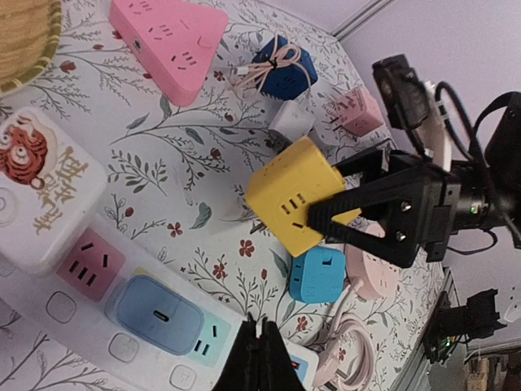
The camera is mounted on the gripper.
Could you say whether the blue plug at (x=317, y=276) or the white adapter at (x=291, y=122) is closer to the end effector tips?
The blue plug.
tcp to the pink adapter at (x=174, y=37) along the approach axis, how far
8in.
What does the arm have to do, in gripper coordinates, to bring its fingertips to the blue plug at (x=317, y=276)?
Right by 2in, down by 4in, forward by 5in.
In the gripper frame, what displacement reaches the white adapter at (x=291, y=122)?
Right by 1in, up by 1in, forward by 10in.
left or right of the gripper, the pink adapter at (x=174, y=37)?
Left.
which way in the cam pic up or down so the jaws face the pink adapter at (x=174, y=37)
Up.
